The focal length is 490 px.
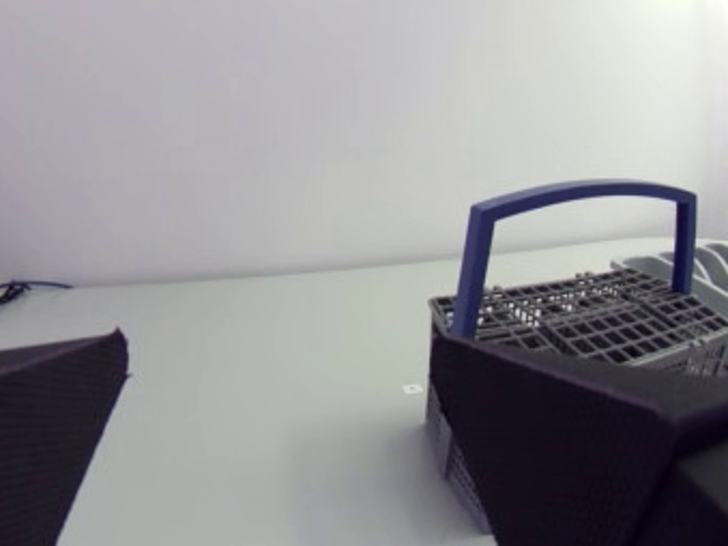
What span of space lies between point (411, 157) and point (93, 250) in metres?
0.564

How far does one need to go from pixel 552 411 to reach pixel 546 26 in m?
0.903

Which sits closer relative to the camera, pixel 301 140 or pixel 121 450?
pixel 121 450

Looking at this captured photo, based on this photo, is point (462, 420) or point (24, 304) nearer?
point (462, 420)

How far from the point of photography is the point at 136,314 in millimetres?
639

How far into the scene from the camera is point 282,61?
2.305 ft

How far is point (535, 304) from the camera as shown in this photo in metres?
0.364

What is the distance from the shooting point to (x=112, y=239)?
73.2 cm

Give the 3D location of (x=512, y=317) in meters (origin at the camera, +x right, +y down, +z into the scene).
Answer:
(0.109, 0.033, 0.346)

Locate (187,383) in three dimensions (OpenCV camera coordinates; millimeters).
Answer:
(-180, 119, 477)

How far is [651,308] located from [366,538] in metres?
0.266

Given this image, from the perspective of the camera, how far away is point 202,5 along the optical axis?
25.28 inches

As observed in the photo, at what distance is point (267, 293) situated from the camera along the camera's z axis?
0.725 meters

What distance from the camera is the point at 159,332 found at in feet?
1.930

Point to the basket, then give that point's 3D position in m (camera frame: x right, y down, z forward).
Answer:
(580, 310), at (0.166, 0.031, 0.345)

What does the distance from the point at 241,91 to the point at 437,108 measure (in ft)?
1.072

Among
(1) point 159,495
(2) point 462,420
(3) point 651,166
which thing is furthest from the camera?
(3) point 651,166

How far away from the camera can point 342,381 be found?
0.493m
